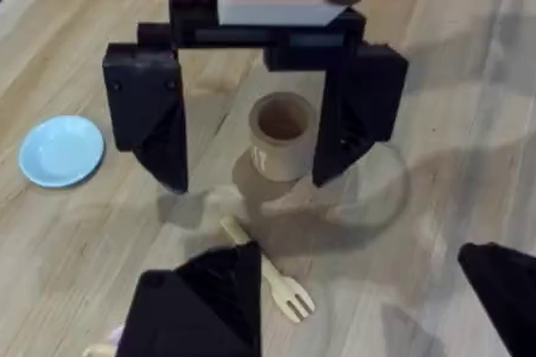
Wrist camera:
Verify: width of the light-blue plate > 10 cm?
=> No
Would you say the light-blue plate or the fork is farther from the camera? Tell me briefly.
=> Farther: the light-blue plate
